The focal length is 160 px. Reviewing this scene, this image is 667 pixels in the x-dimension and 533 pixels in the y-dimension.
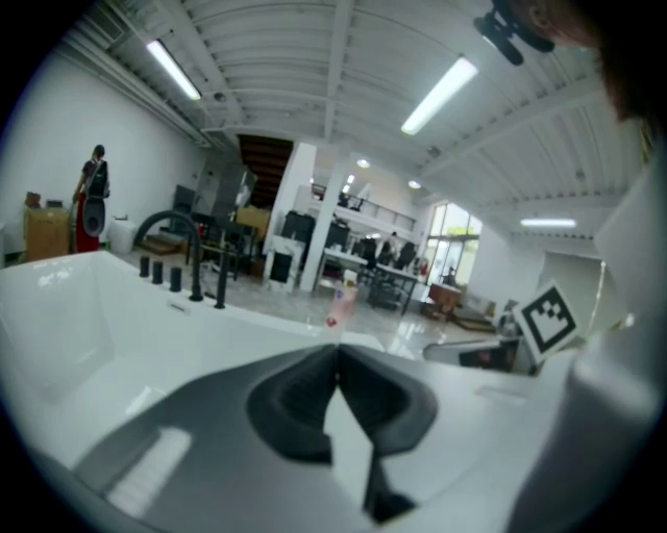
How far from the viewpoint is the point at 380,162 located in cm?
255.0

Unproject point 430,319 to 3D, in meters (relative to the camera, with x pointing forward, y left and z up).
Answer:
(2.946, -2.042, -1.104)

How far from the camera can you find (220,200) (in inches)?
98.98

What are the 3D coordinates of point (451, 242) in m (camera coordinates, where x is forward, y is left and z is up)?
(5.999, -5.200, 1.130)

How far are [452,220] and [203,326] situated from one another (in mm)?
8683

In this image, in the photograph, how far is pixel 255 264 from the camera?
257.2 cm

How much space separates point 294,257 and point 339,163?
1.807 m

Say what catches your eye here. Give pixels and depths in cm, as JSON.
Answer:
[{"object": "bottle", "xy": [342, 303], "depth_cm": 49.2}]

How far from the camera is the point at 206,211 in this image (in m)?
3.779

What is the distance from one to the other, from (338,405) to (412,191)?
867.0 centimetres

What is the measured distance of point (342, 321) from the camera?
49.9cm

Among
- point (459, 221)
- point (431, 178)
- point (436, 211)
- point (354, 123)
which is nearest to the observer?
point (354, 123)

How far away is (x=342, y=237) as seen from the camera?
2.919 m

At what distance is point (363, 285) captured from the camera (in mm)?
3861

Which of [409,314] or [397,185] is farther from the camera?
[397,185]

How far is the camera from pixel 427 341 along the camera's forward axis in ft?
6.254

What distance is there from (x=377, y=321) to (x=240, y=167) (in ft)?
12.161

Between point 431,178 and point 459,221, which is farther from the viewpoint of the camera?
point 459,221
